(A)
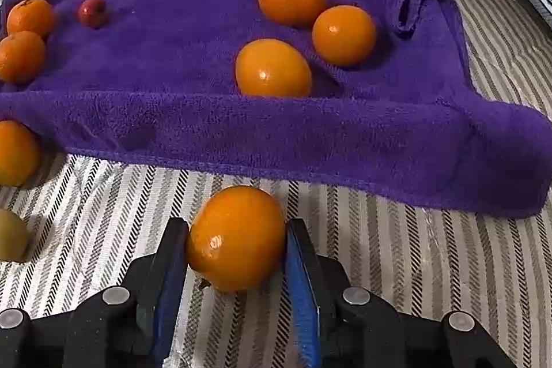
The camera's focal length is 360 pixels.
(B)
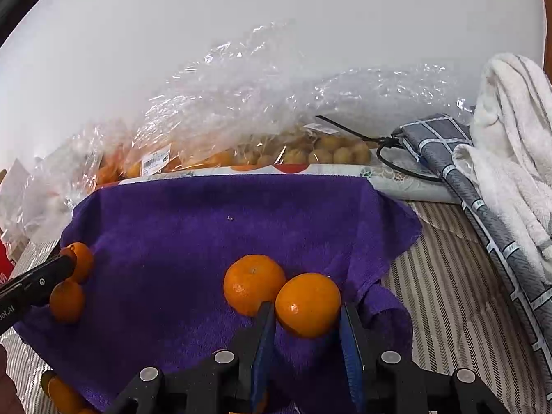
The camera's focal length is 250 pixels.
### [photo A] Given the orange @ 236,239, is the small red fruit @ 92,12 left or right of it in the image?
left

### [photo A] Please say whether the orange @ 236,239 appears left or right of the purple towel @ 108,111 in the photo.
right

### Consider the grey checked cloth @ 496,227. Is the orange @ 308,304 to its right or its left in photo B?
left

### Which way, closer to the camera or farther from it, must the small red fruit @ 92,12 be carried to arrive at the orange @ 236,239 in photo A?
closer

